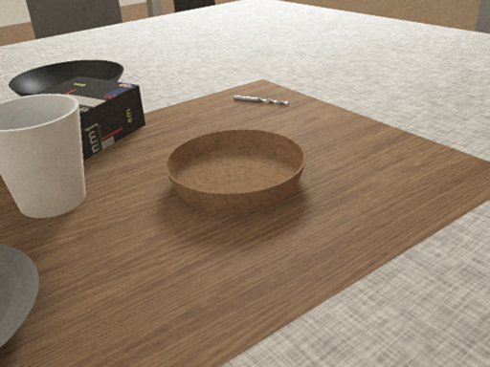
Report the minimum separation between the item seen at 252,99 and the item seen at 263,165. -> 14.3 cm
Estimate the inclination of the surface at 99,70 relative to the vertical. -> 45°
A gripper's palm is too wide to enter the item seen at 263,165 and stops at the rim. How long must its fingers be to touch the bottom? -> 2.0 cm
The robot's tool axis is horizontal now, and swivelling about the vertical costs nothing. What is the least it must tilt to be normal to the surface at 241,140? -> 20°
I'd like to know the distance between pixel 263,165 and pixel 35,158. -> 21.7 cm
